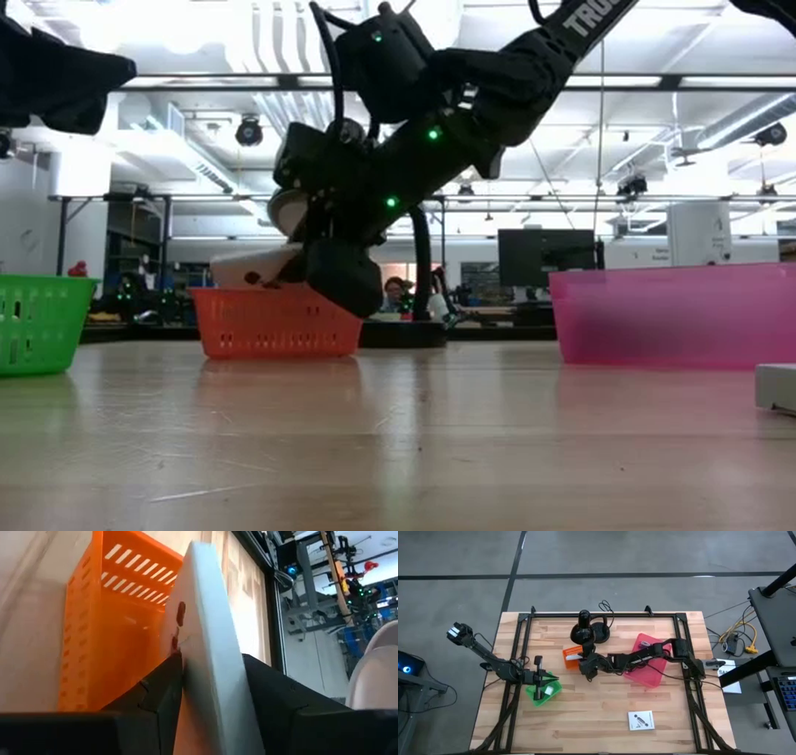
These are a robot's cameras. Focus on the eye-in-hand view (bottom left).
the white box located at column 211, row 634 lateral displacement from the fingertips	left by 0.3 centimetres
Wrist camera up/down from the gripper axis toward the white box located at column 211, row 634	up
